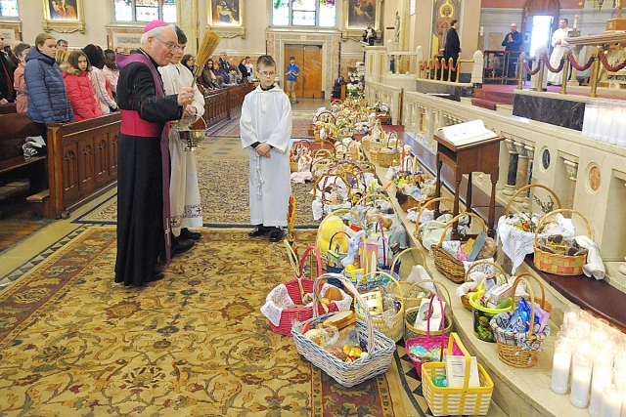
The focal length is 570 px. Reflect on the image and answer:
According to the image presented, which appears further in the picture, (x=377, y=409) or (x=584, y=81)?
(x=584, y=81)

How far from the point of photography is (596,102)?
3641 millimetres

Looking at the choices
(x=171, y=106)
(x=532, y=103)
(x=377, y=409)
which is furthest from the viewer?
(x=532, y=103)

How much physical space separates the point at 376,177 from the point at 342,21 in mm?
21298

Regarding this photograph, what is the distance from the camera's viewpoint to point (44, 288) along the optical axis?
4324 millimetres

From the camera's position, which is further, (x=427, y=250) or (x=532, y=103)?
(x=532, y=103)

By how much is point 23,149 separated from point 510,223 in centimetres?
529

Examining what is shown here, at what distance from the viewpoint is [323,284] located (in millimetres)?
3900

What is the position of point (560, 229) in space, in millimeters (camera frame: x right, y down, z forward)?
(1503, 130, 3477)

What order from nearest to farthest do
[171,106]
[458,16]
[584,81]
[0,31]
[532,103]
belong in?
[171,106] → [532,103] → [584,81] → [458,16] → [0,31]

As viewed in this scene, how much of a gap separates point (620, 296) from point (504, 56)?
44.6 ft

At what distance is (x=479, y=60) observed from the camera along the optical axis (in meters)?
10.9

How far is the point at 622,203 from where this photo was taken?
11.2ft

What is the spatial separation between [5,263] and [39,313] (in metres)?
1.28

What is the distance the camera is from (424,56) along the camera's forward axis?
1684 cm

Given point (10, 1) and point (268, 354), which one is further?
point (10, 1)

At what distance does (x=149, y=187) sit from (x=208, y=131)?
991cm

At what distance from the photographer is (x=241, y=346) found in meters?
3.49

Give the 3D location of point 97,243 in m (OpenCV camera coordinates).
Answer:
(-2.03, 0.33, 5.40)

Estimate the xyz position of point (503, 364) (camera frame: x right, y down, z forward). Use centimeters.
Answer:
(94, 78, 285)

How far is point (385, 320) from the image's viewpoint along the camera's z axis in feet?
11.0

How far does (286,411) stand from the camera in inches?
111

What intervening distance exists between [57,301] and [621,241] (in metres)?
3.77
